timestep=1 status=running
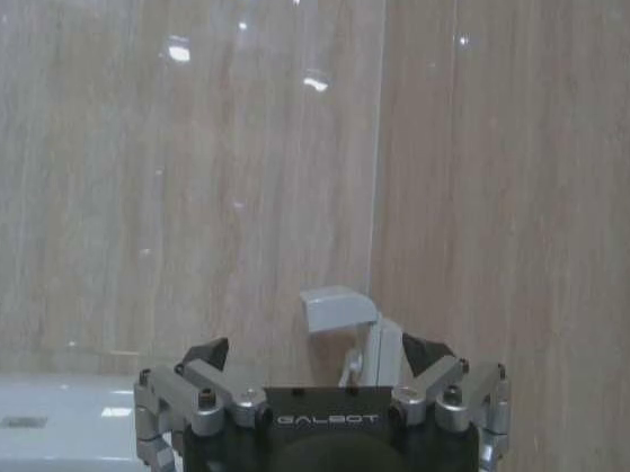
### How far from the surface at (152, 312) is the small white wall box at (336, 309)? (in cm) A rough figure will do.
~29 centimetres

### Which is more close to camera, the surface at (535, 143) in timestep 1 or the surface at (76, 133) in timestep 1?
The surface at (535, 143) in timestep 1, I think.

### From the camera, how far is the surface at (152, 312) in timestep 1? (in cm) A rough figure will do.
Maybe 55 centimetres.

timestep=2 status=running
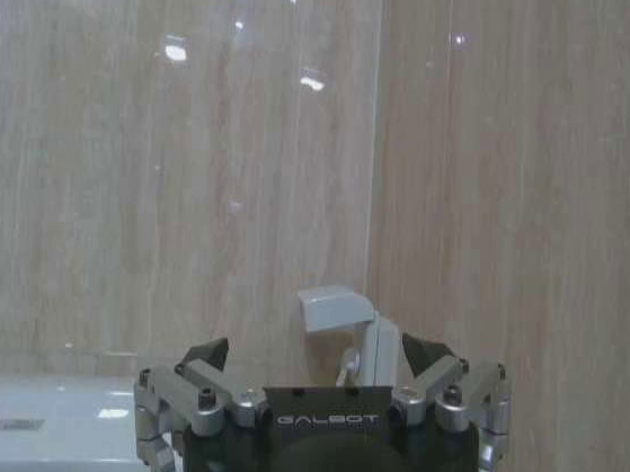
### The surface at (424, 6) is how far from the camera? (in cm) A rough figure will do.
About 62 centimetres.

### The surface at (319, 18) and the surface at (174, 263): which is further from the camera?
Farther: the surface at (319, 18)

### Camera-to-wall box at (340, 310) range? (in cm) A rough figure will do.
It's 55 centimetres away.

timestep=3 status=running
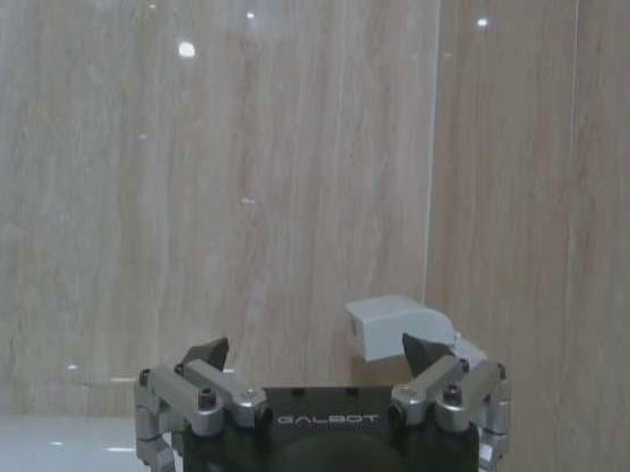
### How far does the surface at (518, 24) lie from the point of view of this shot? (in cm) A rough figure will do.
The surface at (518, 24) sits about 45 centimetres away.

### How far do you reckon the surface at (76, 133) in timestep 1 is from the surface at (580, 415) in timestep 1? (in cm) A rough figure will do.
approx 68 centimetres

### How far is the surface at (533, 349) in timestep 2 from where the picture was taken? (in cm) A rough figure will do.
The surface at (533, 349) in timestep 2 sits about 34 centimetres away.

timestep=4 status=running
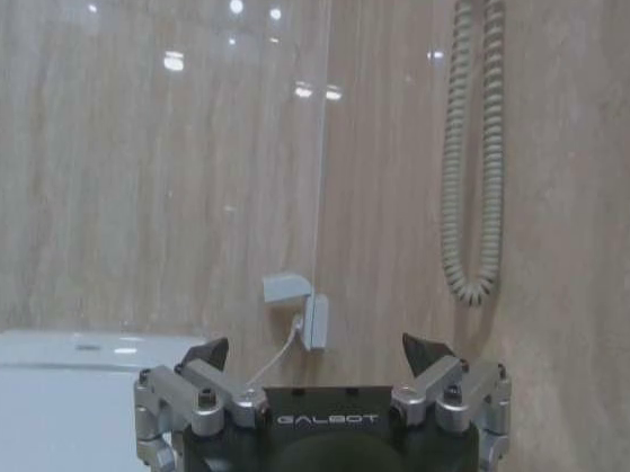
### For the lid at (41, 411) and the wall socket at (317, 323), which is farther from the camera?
The wall socket is further away.

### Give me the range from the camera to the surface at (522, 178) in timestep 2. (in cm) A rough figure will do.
I'd estimate 37 centimetres.

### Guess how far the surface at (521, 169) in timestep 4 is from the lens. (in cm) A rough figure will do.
About 32 centimetres.

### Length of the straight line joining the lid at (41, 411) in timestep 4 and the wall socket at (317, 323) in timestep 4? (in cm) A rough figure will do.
I get 54 centimetres.

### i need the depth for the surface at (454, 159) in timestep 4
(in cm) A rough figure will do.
It's 34 centimetres away.

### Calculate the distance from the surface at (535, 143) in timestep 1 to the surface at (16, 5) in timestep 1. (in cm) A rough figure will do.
Just about 75 centimetres.

